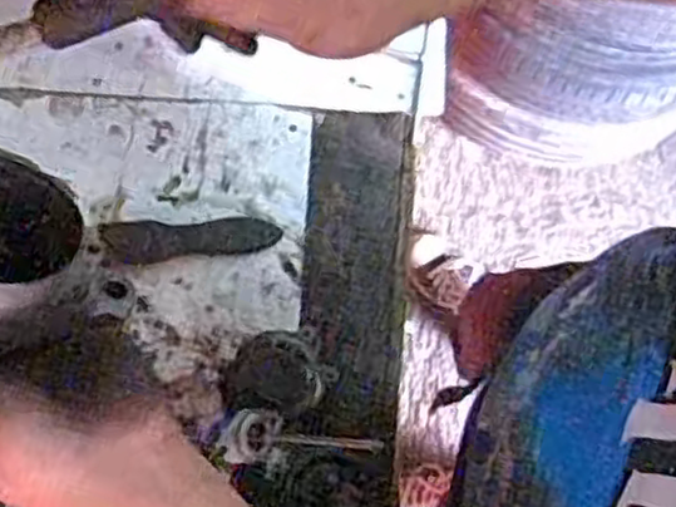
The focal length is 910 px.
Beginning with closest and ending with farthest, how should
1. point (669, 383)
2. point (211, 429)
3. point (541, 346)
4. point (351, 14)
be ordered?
point (351, 14) → point (669, 383) → point (541, 346) → point (211, 429)

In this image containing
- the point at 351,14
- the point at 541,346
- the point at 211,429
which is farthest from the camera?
the point at 211,429

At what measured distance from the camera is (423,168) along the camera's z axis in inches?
62.71

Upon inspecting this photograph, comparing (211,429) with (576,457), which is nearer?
(576,457)

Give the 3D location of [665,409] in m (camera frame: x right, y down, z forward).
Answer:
(0.123, 0.059, 0.347)

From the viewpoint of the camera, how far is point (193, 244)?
891mm

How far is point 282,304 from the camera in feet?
2.906

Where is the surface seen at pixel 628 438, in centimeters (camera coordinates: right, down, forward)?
(11.4, 7.2, 36.1)

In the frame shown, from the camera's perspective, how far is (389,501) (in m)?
0.768

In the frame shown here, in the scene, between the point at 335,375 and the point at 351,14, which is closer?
the point at 351,14

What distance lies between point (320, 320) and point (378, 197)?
0.140m

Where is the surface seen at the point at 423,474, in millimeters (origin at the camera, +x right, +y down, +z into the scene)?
(133, 345, 1424)

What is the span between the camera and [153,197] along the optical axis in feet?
2.939

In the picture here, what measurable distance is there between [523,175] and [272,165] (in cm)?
81.0

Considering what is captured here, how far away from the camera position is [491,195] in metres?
1.604

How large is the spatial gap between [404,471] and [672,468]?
1145mm

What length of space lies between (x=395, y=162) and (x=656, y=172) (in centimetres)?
85.9

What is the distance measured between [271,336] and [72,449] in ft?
1.640

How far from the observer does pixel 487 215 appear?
1.587 metres

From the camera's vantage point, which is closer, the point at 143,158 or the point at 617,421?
the point at 617,421

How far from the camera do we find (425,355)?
1524 mm

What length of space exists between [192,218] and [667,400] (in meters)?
0.613

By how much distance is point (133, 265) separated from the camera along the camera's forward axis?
2.877 ft
